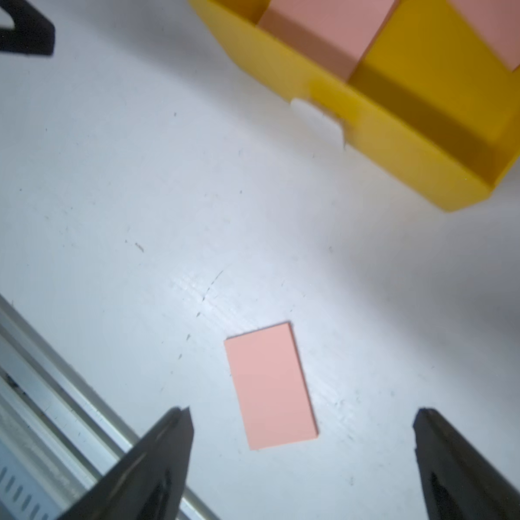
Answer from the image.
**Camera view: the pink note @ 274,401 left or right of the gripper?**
Left.

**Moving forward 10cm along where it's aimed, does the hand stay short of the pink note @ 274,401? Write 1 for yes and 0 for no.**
0

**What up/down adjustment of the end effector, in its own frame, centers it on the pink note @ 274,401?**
Down: 9.0cm.

